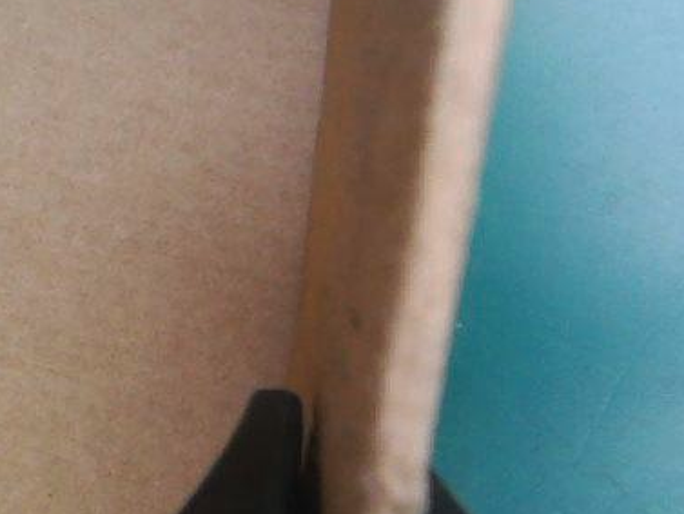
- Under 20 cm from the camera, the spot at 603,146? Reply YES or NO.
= YES
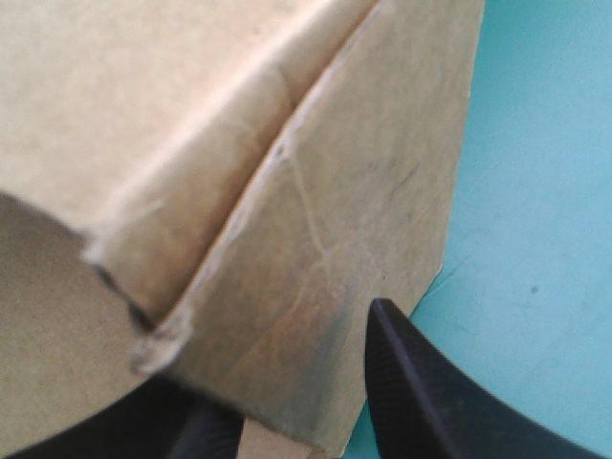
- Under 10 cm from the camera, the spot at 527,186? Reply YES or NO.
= NO
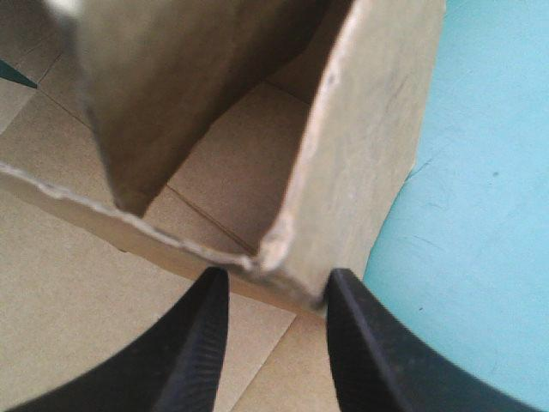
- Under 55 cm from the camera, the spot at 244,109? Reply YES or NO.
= YES
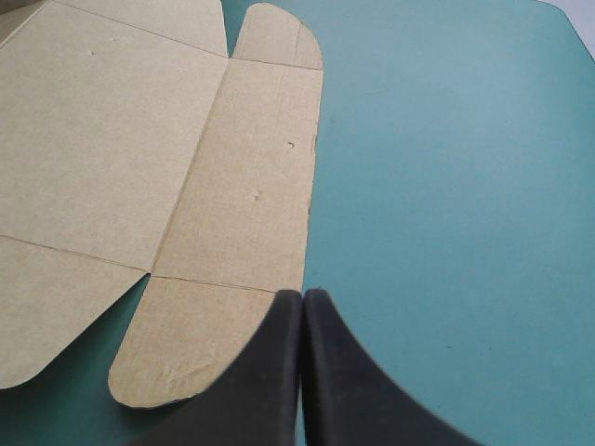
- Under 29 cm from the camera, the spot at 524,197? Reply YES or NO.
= NO
